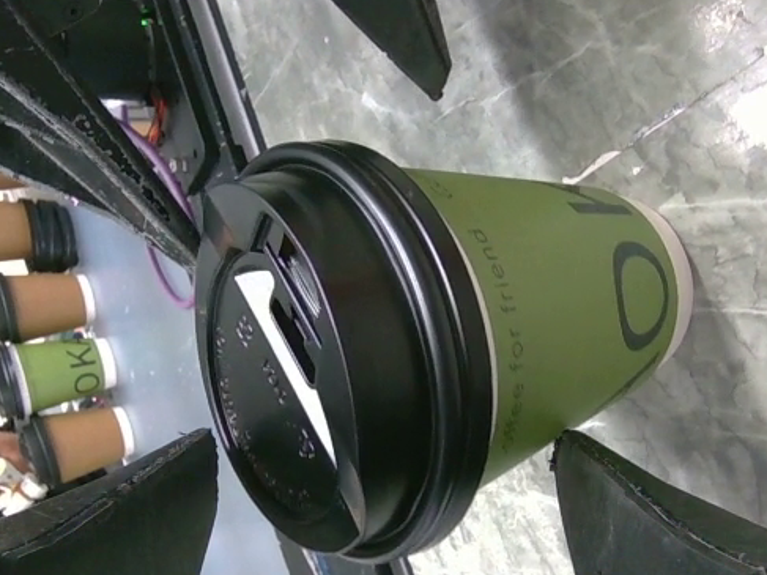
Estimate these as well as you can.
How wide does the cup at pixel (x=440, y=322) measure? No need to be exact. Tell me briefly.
About 10 cm, judging by the image.
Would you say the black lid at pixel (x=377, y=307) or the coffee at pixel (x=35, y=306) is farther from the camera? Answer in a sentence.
The coffee is the farther one.
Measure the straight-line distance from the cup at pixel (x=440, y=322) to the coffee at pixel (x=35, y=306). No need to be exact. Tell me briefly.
Roughly 74 cm.
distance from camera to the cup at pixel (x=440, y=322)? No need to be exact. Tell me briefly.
Close to 10 cm.
